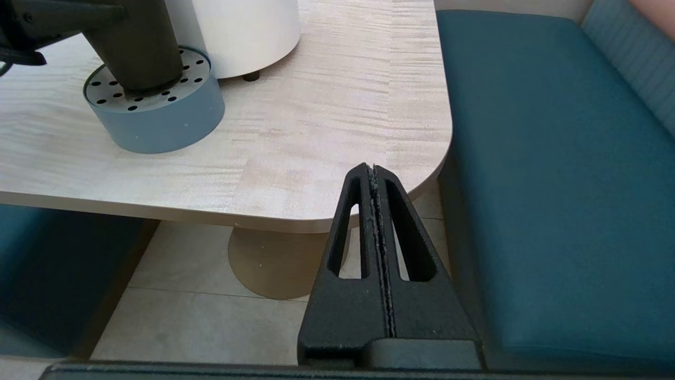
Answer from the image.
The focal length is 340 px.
The cup @ (137, 48) nearer to the lens than the blue seat @ (553, 184)?
1: No 2: Yes
Answer: 2
how much further is the spot at pixel (226, 319) than the drip tray @ (158, 115) from the cam
1: 64.7 centimetres 2: 43.4 centimetres
Answer: 1
Along the camera's viewing axis, how much farther is the spot at pixel (591, 202) than the spot at pixel (268, 152)?
1: 6.5 centimetres 2: 35.4 centimetres 3: 20.2 centimetres 4: 11.5 centimetres
Answer: 2
